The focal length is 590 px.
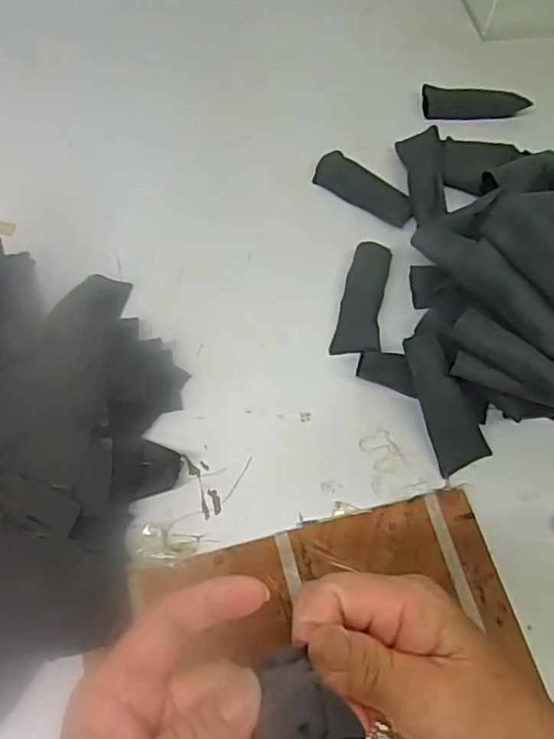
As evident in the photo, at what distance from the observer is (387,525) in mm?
407

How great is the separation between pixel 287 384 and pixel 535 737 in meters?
0.298

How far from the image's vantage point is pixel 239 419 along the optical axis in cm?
45.2

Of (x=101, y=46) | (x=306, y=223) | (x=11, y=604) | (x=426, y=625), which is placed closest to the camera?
(x=426, y=625)

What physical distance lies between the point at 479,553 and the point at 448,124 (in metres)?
0.435

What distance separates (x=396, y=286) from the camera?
1.687ft

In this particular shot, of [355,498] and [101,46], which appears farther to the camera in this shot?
[101,46]

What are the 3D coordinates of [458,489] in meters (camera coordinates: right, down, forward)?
(0.129, 0.085, 0.419)

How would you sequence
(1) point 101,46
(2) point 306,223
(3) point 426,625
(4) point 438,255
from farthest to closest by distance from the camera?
(1) point 101,46 → (2) point 306,223 → (4) point 438,255 → (3) point 426,625

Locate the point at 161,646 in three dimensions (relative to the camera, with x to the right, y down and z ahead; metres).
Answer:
(-0.042, 0.101, 0.215)

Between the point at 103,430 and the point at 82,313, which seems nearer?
the point at 103,430

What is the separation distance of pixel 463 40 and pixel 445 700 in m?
0.697

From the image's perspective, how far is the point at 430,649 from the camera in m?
0.218

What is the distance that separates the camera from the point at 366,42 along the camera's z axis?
669 mm

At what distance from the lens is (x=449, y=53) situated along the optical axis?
25.95 inches

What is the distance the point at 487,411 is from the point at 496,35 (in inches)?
18.90

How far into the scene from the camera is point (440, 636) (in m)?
0.217

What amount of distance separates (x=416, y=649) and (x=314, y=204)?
427mm

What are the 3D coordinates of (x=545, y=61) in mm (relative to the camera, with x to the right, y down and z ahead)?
(300, -344, 656)

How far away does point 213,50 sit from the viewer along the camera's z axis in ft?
2.145

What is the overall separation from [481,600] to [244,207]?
1.276ft

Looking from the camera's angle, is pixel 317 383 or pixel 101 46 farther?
pixel 101 46

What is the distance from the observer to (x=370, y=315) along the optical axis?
18.79 inches
